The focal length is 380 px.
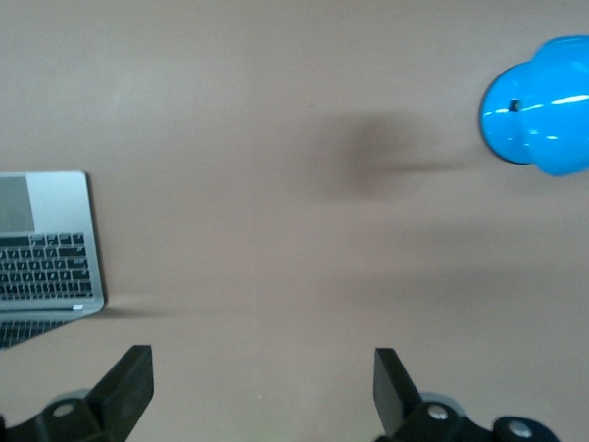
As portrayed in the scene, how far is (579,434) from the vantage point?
641 mm

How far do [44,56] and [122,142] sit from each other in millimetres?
151

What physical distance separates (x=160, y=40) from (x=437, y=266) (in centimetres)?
51.3

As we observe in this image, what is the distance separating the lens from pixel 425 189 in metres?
0.554

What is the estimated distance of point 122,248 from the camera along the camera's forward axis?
56.6 cm

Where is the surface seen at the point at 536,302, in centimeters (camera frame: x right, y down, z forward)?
(37.9, 12.7, 59.2)

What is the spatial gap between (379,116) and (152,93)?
319 mm

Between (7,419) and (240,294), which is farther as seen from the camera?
(7,419)

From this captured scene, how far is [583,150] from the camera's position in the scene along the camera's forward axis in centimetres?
31.1

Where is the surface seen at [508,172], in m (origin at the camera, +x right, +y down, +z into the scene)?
(0.311, -0.070, 0.551)

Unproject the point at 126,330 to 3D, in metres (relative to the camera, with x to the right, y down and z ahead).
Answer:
(-0.264, 0.173, 0.593)

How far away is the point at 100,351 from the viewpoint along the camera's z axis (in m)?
0.600

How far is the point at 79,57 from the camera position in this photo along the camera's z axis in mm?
511

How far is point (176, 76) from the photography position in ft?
1.698

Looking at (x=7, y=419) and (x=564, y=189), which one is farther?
(x=7, y=419)

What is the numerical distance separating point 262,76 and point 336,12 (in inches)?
5.15

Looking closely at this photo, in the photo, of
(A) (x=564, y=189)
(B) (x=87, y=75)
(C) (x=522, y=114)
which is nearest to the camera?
(C) (x=522, y=114)

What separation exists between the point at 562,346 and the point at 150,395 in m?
0.678

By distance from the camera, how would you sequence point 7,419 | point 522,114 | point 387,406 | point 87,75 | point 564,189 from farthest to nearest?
point 7,419 → point 564,189 → point 87,75 → point 522,114 → point 387,406

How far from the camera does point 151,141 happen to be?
1.754 feet

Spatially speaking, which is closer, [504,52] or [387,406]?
[387,406]

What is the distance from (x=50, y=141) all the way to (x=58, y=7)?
0.179 m

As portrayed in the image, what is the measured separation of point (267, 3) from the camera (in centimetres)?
50.0
